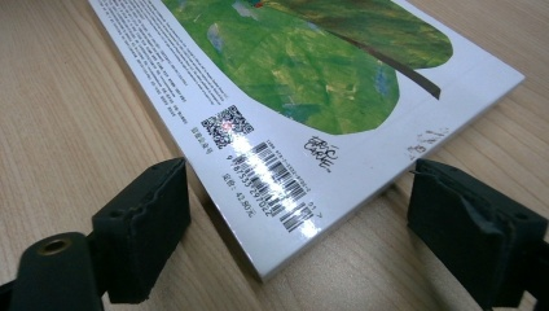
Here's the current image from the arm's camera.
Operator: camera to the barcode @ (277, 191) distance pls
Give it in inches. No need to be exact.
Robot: 3 inches.
